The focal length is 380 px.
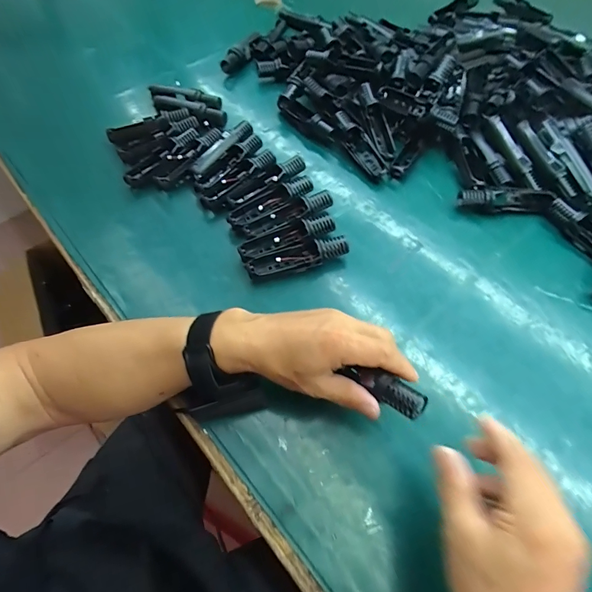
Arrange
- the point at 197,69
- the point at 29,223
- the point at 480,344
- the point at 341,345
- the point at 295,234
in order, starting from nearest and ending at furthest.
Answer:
the point at 341,345 < the point at 480,344 < the point at 295,234 < the point at 197,69 < the point at 29,223

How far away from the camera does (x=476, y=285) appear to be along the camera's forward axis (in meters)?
0.45

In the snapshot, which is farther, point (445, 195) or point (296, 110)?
point (296, 110)

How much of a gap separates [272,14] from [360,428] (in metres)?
0.92

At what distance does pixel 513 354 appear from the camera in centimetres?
40.5

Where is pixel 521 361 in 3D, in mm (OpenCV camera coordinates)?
(240, 69, 401)

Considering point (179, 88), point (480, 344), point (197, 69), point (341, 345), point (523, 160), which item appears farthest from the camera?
point (197, 69)

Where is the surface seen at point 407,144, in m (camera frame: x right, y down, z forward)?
(0.162, -0.220, 0.550)

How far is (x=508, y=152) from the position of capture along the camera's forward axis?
1.702ft

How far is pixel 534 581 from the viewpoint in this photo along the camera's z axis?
0.21 metres

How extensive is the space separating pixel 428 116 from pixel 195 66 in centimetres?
40.0

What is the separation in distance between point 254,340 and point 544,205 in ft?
1.40

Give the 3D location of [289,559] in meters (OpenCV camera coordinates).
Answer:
(-0.005, 0.219, 0.315)

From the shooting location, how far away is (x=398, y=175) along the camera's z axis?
0.53 meters

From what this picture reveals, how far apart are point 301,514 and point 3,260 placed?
1.85m

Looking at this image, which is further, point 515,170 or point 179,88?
point 179,88

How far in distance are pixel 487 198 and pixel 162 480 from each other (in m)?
0.59

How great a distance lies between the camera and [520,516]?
22.7cm

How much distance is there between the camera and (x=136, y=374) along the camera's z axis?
1.090 ft

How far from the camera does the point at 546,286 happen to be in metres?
0.45

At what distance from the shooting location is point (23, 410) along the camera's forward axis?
315 mm

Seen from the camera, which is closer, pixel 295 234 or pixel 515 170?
pixel 295 234

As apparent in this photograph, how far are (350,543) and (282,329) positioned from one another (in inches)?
7.47
